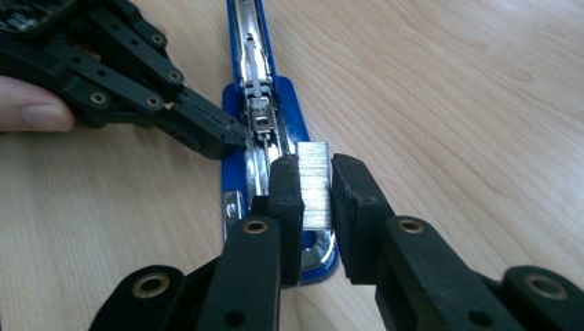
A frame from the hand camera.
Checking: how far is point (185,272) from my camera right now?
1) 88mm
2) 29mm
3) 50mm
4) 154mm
4
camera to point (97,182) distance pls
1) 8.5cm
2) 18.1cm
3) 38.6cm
2
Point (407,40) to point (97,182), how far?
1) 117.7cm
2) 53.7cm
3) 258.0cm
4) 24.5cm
4
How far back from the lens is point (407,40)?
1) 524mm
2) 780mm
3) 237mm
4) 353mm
3
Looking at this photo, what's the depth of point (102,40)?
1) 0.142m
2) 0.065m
1
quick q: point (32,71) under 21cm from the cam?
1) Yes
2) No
1
